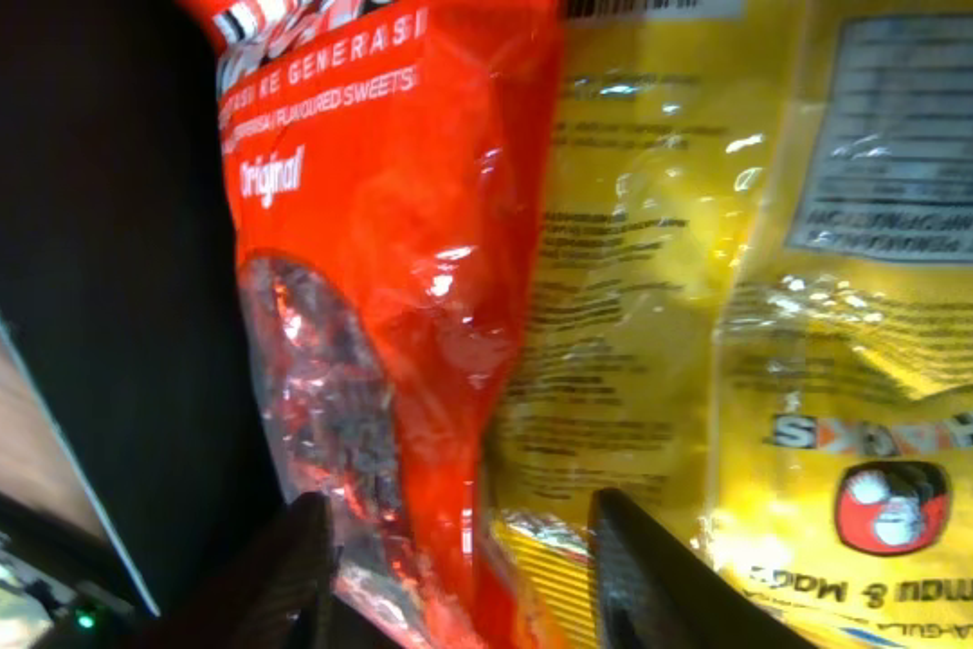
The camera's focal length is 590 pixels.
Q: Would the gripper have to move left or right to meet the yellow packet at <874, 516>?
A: Right
